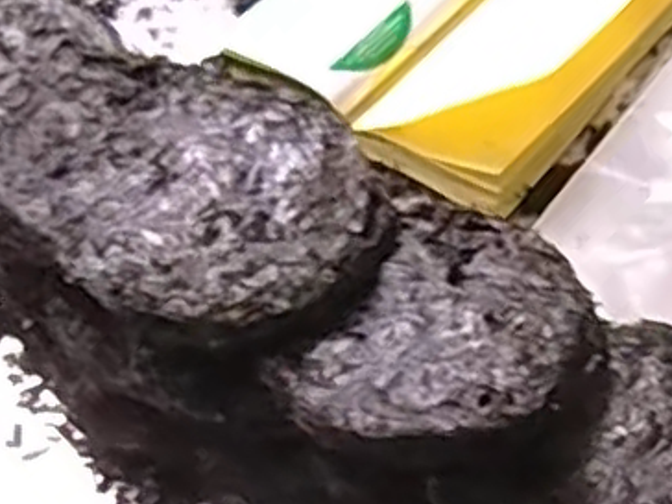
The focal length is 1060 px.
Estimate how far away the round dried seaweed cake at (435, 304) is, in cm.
62.6
